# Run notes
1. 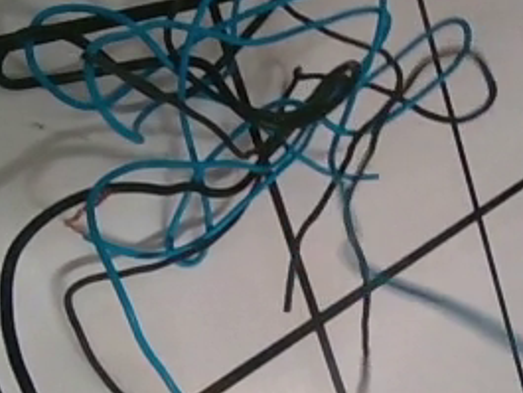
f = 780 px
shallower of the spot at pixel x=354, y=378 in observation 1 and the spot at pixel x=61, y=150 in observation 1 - The spot at pixel x=61, y=150 in observation 1.
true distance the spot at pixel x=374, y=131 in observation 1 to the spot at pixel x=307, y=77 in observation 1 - 3.4 cm.
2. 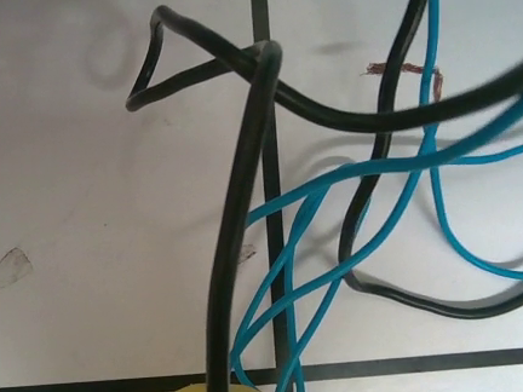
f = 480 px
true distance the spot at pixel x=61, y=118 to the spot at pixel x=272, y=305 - 6.6 cm.
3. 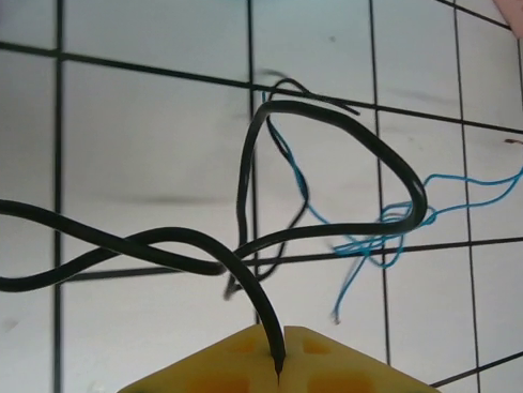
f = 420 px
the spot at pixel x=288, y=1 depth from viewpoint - 26.1 cm.
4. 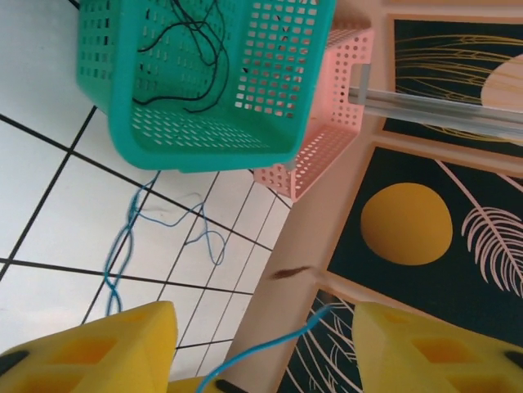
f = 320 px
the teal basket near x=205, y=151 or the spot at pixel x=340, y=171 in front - The teal basket near x=205, y=151.
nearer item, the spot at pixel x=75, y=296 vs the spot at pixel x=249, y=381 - The spot at pixel x=75, y=296.
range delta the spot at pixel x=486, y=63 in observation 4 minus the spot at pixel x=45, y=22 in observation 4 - 32.4 cm.
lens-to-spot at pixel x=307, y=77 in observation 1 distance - 25.0 cm.
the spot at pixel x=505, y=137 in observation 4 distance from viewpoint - 64.6 cm.
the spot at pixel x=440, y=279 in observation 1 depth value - 28.5 cm.
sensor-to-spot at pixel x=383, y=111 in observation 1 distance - 27.4 cm.
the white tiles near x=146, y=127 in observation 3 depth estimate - 21.0 cm.
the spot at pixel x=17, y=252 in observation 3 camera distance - 17.9 cm.
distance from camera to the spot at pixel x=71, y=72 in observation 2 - 11.1 cm.
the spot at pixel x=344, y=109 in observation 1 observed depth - 26.0 cm.
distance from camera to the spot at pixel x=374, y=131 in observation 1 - 26.9 cm.
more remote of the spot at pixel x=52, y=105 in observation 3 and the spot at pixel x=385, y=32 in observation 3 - The spot at pixel x=385, y=32 in observation 3.
